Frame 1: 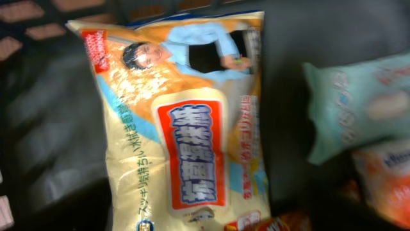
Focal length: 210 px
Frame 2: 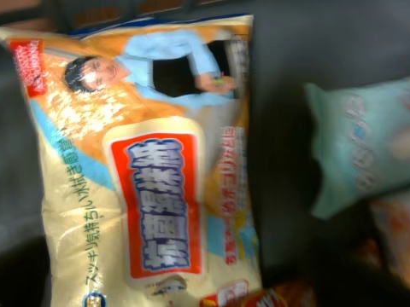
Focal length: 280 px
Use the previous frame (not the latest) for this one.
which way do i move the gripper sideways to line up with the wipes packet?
right
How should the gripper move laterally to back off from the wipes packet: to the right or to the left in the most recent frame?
left
